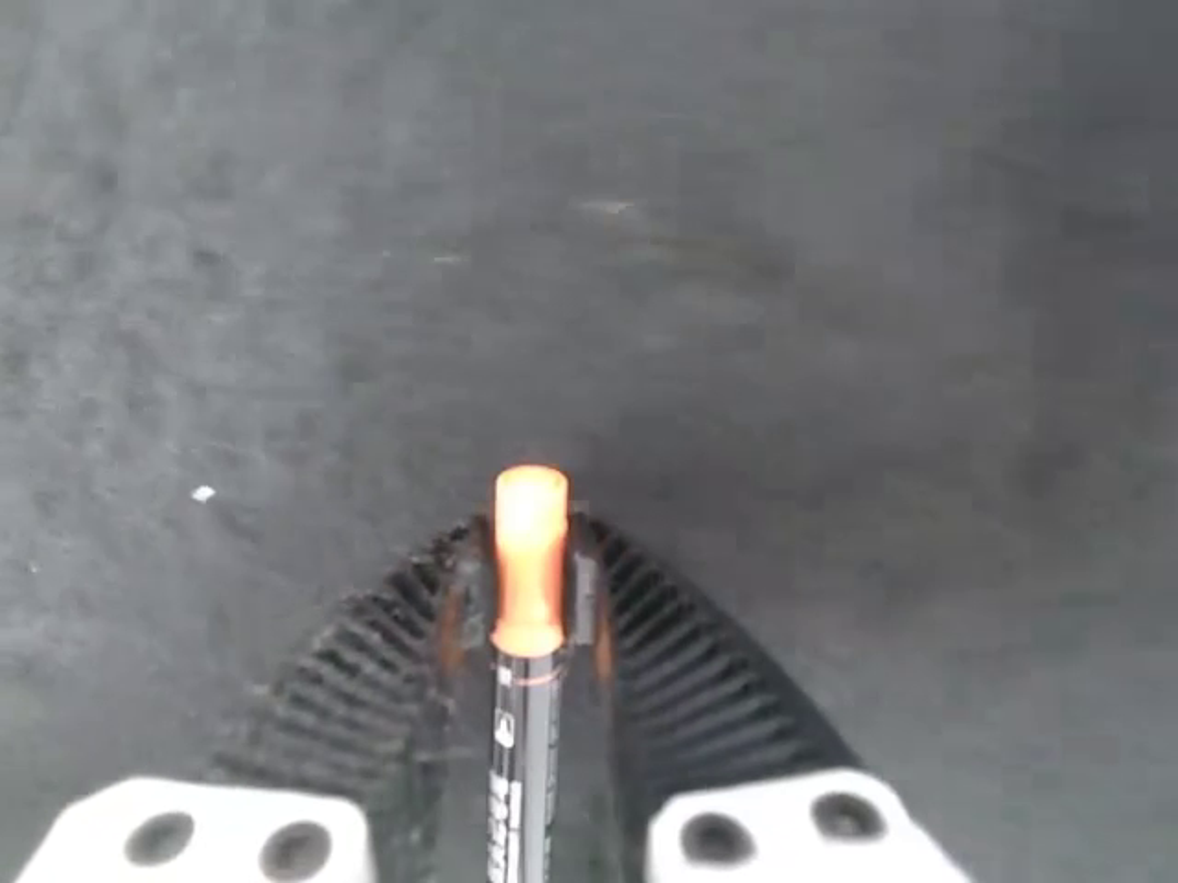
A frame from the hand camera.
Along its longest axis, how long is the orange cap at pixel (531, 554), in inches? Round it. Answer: 1 inch.
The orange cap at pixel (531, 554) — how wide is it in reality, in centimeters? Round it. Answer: It's about 1 centimeter across.
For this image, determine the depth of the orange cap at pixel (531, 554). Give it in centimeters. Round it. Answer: 12 centimeters.
